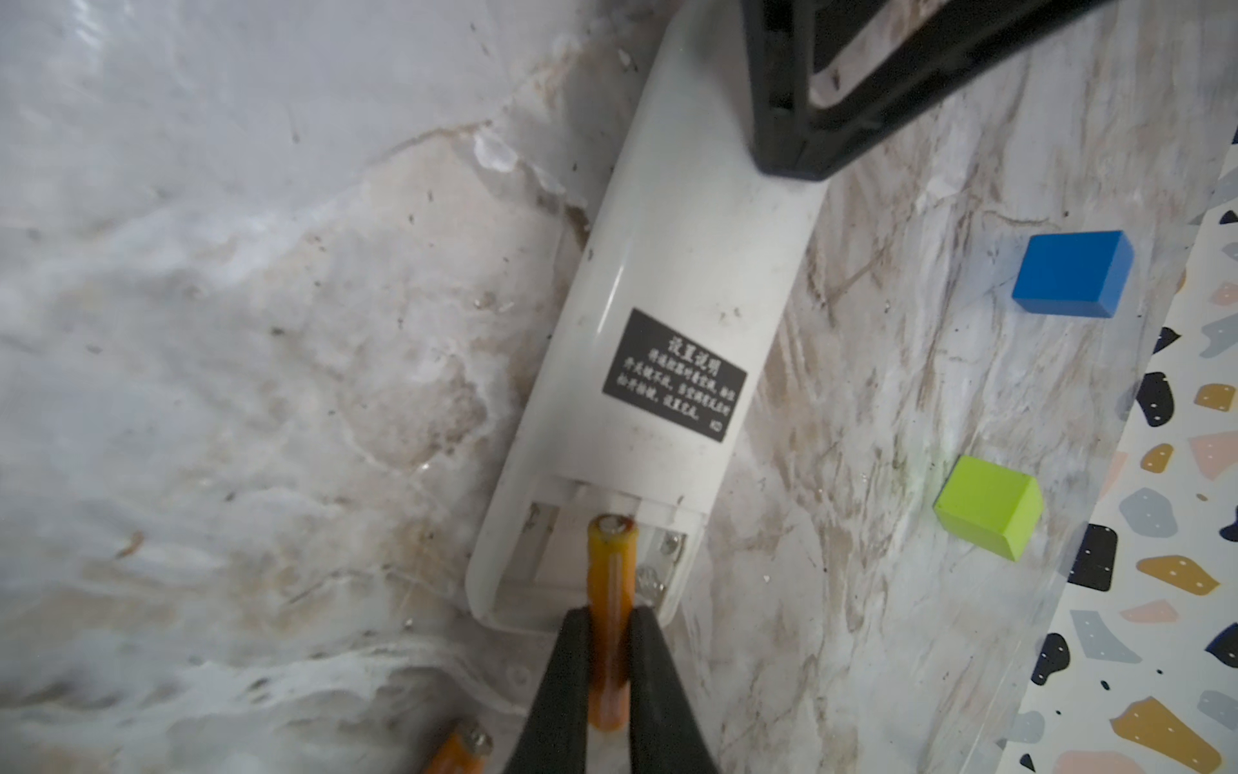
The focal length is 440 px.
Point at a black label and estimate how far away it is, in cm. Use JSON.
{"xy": [668, 377], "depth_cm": 9.3}
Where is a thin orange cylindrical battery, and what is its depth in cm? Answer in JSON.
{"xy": [612, 530], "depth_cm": 8.7}
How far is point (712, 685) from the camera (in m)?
0.153
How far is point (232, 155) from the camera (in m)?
0.066
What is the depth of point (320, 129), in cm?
7.1
